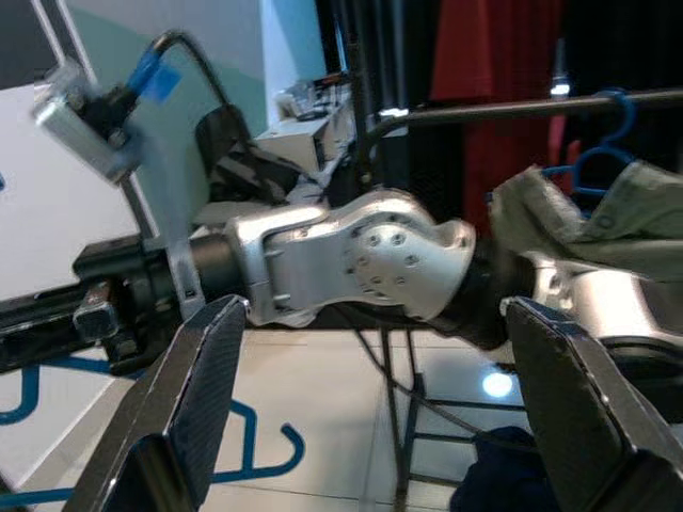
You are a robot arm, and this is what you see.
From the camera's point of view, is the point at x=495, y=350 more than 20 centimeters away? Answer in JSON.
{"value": true}
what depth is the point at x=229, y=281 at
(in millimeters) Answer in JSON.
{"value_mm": 214}
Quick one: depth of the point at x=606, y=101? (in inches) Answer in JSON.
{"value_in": 20.4}
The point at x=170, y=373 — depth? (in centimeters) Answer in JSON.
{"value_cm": 7.5}
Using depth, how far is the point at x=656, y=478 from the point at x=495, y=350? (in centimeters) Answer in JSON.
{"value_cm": 20.1}
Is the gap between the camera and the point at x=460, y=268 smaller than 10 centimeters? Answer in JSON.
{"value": false}
